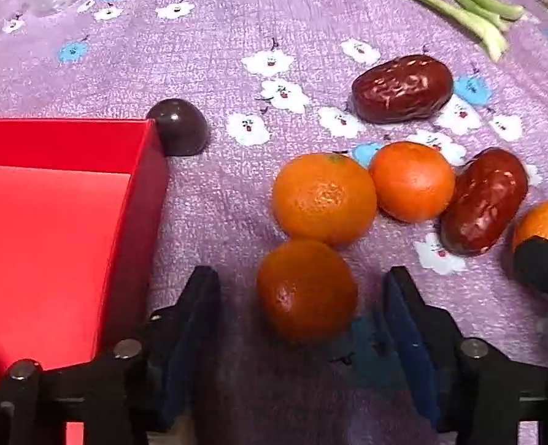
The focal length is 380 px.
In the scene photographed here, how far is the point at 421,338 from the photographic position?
0.268 ft

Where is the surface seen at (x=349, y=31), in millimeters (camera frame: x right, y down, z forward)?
(45, -116, 206)

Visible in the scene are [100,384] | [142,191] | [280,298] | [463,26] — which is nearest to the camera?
[100,384]

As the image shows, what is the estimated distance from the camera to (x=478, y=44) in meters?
0.200

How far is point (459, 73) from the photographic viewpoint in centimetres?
18.2

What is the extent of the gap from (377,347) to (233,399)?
51 millimetres

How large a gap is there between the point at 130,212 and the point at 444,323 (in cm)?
9.7

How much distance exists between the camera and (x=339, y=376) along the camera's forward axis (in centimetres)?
11.6

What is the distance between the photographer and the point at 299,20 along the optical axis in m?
0.209

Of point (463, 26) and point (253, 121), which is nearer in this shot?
point (253, 121)

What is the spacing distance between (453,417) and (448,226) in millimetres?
80

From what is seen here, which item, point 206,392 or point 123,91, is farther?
point 123,91

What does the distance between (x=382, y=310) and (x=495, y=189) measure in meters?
0.061

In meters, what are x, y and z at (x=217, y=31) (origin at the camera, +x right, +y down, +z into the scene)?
(-0.036, -0.115, 0.207)

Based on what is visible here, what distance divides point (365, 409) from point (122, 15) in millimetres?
273

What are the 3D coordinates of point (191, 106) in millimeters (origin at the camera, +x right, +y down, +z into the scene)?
(-35, -48, 151)

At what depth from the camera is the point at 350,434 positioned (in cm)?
10.6

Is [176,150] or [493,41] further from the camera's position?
[493,41]

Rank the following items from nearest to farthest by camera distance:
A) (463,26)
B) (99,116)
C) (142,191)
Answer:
(142,191)
(99,116)
(463,26)

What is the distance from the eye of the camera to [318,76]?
0.185 metres

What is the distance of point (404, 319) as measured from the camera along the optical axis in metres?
0.094

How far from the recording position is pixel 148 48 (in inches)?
7.98

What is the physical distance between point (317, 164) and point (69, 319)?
108mm
